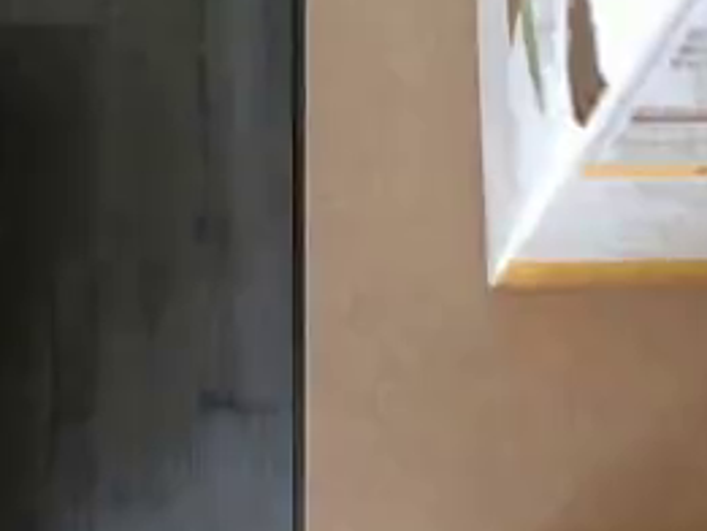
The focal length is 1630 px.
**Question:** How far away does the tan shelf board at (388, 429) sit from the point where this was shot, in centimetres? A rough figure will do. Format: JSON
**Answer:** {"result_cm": 26}

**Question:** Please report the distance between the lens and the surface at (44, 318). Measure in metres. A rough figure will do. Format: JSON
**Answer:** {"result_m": 0.98}

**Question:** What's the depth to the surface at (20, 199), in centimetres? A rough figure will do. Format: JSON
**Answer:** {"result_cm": 99}

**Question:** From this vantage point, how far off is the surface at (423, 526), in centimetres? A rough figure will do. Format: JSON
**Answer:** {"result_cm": 26}

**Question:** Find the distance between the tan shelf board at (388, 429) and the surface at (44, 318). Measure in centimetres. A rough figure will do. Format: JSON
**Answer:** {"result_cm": 74}

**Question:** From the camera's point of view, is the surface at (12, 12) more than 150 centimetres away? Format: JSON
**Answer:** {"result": false}

